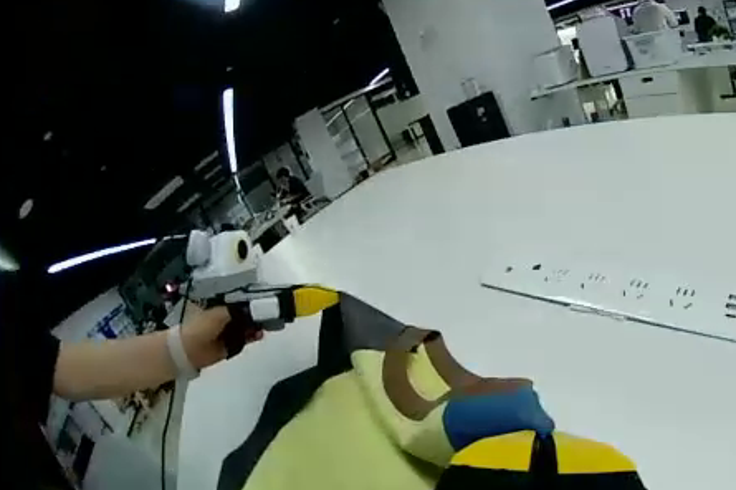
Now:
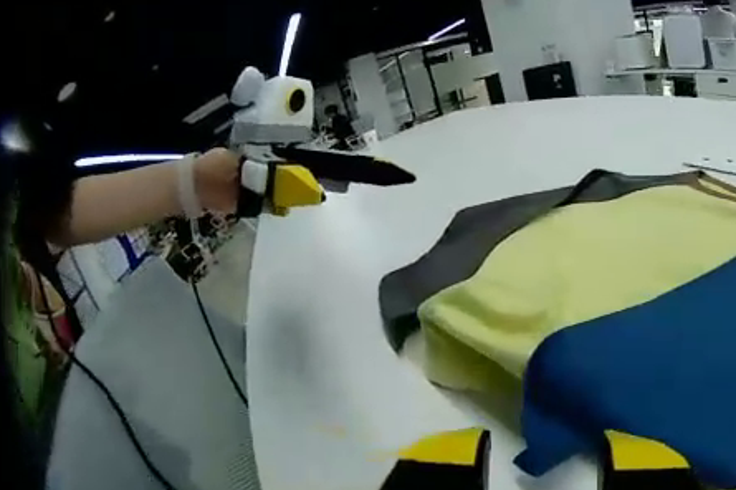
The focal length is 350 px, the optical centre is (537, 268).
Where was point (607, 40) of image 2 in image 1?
[527, 61]
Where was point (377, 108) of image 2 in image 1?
[329, 165]
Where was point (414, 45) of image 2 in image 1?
[356, 93]
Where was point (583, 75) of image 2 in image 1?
[508, 102]
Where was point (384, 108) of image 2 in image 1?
[336, 162]
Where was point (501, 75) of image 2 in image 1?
[432, 116]
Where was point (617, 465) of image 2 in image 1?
on the gripper
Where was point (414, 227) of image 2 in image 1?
[259, 385]
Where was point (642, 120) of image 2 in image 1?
[501, 184]
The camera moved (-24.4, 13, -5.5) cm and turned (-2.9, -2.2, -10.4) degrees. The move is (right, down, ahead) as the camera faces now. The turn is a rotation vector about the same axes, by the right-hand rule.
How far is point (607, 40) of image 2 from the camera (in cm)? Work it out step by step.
Match in image 1: (527, 61)
Lens distortion: too large to triangulate
Depth by eye ≈ 249.7 cm
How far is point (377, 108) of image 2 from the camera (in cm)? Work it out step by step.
Match in image 1: (329, 165)
Lens distortion: too large to triangulate
Depth by eye ≈ 514.6 cm
